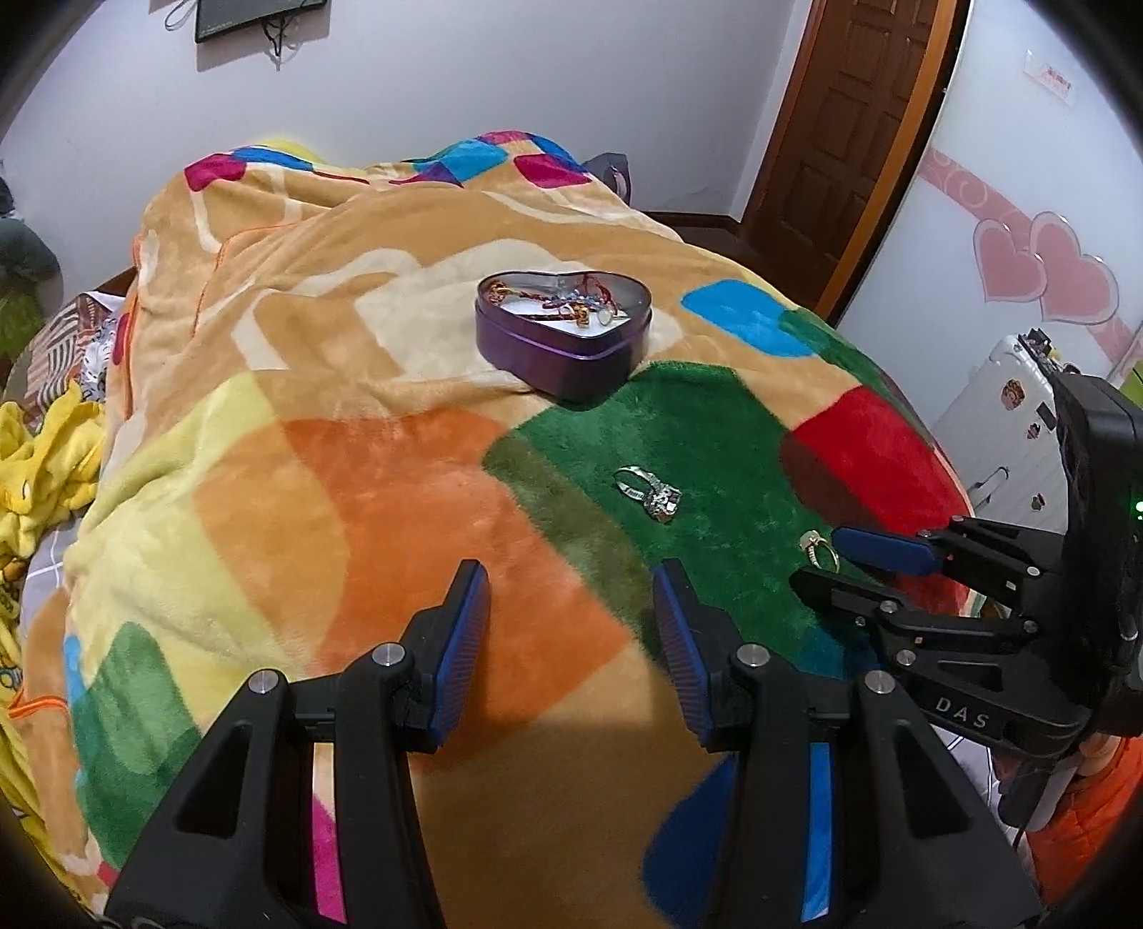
For my lab report, what is the width of the purple heart-shaped tin in centimeters? Answer in a sentence.
To fit around the purple heart-shaped tin, the fingers should spread 9.1 cm.
Which object, the colourful fleece blanket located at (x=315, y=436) or the purple heart-shaped tin, has more distance to the camera? Answer in a sentence.
Measured from the camera, the farther of the colourful fleece blanket and the purple heart-shaped tin is the purple heart-shaped tin.
